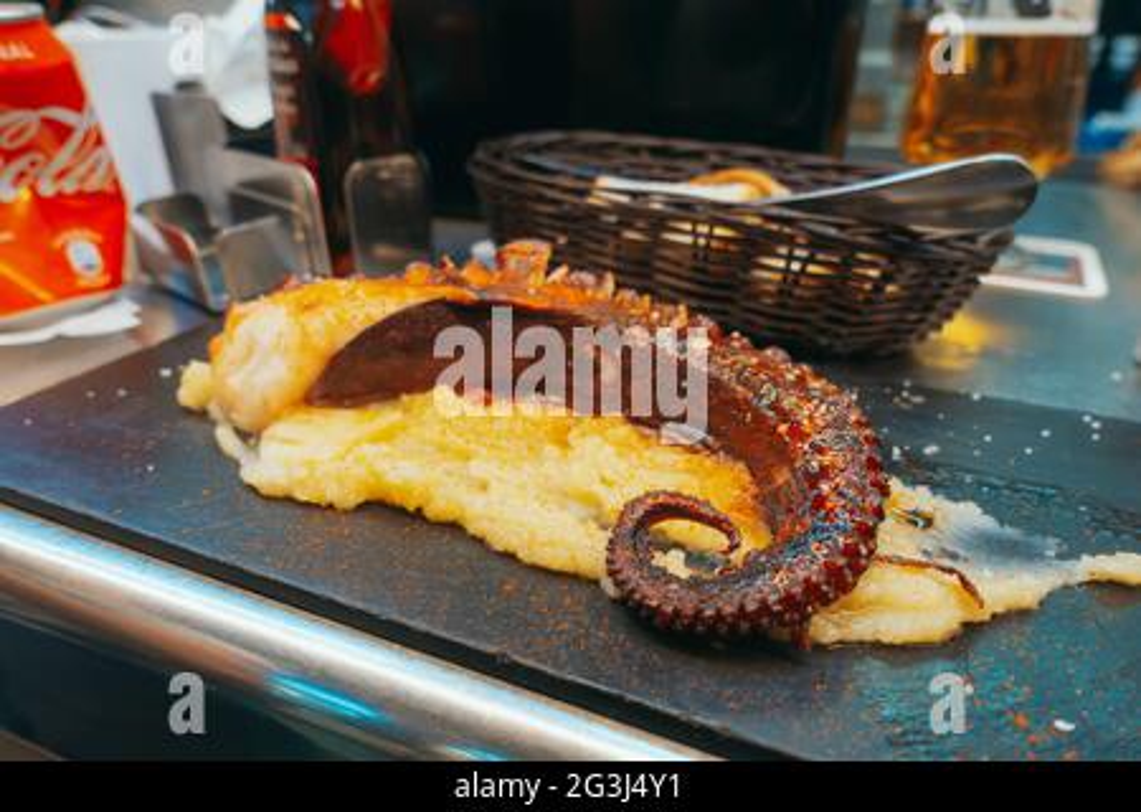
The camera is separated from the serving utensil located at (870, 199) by 482 mm.
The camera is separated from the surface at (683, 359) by 439 mm.
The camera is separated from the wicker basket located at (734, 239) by 504 mm.
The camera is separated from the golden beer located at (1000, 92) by 597 mm.
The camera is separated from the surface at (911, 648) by 369 mm.
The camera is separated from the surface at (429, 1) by 702 mm.
